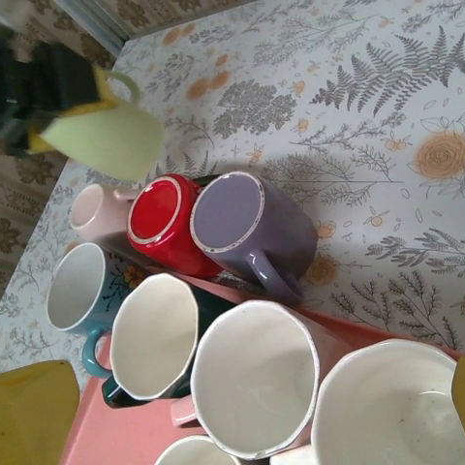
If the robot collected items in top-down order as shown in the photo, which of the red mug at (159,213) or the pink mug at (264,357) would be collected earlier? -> the red mug
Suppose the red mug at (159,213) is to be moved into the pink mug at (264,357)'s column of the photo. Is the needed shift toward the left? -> no
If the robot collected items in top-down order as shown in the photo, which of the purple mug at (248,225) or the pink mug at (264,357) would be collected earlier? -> the purple mug
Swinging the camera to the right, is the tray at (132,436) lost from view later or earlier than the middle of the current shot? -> earlier
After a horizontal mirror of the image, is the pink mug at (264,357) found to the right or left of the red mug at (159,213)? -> left
